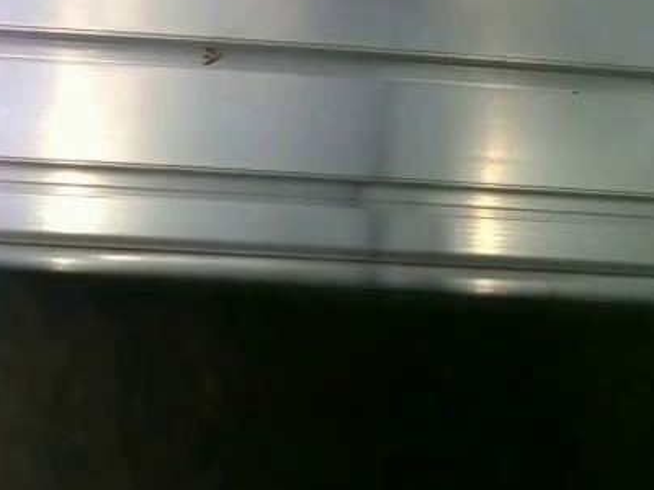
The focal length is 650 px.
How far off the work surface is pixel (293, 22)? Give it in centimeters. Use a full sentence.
Relative to the work surface, the height of pixel (293, 22) is 0.0cm.
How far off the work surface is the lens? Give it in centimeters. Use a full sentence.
The camera is 20.2cm above the work surface.
